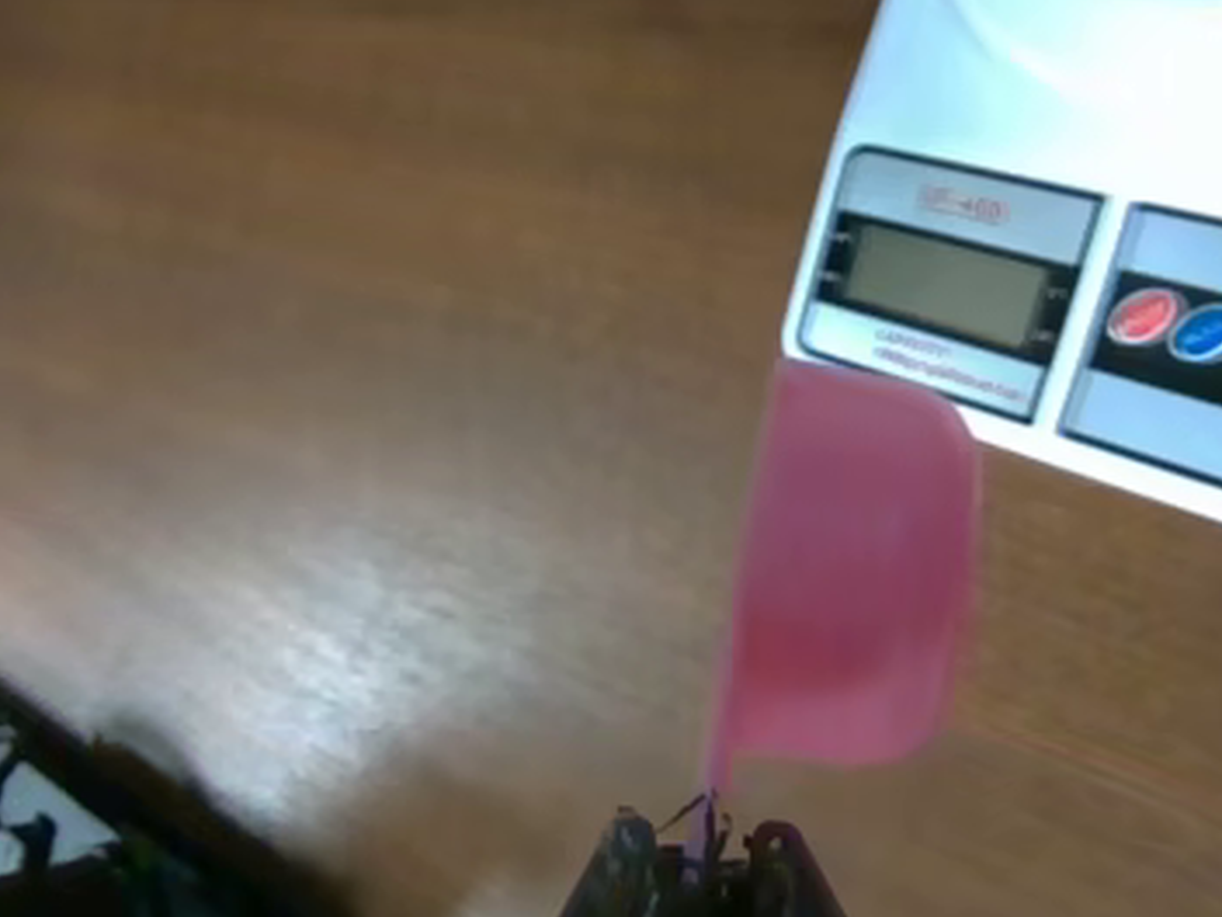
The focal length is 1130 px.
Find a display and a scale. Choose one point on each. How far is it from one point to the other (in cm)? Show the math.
Display: at (928, 279), depth ≈ 28.5 cm
Scale: at (1199, 147), depth ≈ 25.1 cm
Offset across the image ≈ 5.9 cm
Depth offset = 28.5 − 25.1 = 3.4 cm
Total distance = √(offset across the image² + depth offset²) = √(5.9² + 3.4²) = 6.8 cm
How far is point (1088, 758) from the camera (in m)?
0.273
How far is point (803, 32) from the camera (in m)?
0.331
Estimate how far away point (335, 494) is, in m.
0.411
